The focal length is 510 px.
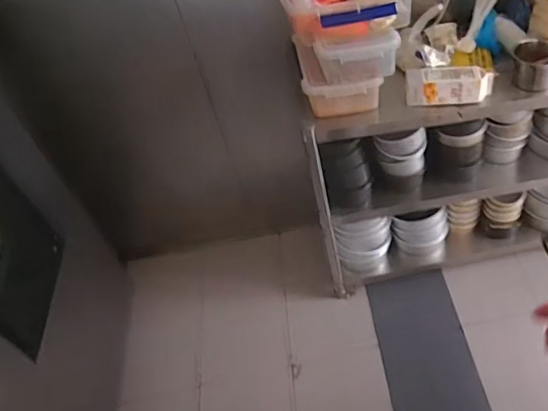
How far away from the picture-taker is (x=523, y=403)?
4.992 feet

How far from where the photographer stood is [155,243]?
216.3 cm

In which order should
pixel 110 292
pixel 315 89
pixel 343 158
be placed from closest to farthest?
pixel 315 89, pixel 343 158, pixel 110 292

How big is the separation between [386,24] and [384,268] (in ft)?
3.106

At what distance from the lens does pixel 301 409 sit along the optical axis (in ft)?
5.447

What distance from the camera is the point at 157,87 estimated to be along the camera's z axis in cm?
177.1

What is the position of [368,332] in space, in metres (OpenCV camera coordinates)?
(0.352, 0.460, 1.804)

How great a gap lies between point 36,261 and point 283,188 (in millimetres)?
904

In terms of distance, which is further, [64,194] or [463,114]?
[64,194]

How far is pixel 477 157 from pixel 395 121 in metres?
0.349

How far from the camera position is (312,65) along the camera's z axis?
1.343 metres

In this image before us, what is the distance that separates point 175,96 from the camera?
1.793 metres

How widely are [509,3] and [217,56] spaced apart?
933mm

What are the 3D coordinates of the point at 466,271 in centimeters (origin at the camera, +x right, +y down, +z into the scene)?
(77.0, 25.9, 189.5)

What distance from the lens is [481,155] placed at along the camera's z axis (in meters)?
1.575

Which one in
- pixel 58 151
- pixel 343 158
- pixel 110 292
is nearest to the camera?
pixel 343 158

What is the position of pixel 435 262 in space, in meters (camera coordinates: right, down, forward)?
(0.632, 0.218, 1.884)

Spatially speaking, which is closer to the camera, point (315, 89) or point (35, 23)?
point (315, 89)

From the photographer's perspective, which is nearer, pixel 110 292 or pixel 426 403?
pixel 426 403

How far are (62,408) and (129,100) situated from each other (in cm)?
94.3

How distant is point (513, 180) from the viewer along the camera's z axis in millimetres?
1673

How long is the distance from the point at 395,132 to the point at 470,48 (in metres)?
0.337

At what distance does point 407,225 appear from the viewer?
1.769 m
